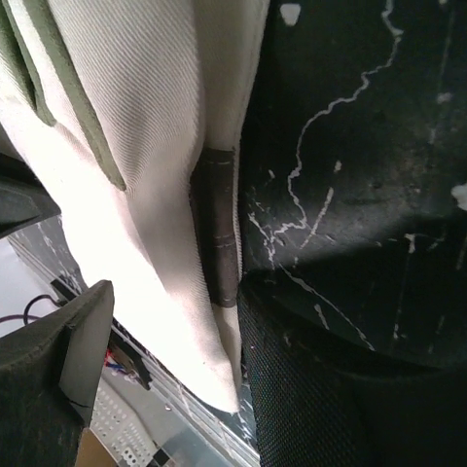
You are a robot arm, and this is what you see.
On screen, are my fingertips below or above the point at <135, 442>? above
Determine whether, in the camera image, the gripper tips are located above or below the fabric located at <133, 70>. below
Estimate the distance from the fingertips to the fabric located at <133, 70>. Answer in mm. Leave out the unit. 87
